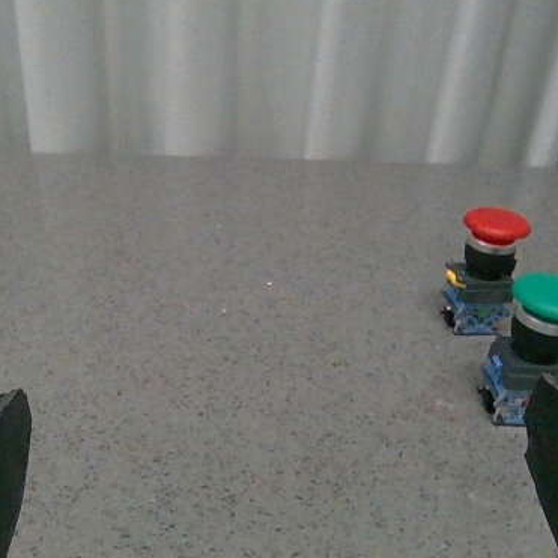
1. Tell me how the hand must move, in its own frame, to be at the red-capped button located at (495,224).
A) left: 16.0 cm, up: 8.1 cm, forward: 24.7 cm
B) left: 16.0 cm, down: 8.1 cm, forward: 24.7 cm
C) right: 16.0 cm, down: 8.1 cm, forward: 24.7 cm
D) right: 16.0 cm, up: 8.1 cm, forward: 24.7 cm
C
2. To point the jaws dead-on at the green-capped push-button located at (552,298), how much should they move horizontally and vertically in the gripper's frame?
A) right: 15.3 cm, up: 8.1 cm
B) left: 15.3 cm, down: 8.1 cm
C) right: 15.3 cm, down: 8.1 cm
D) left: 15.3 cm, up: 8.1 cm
C
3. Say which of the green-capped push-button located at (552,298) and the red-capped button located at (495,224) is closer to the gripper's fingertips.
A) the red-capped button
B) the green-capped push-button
B
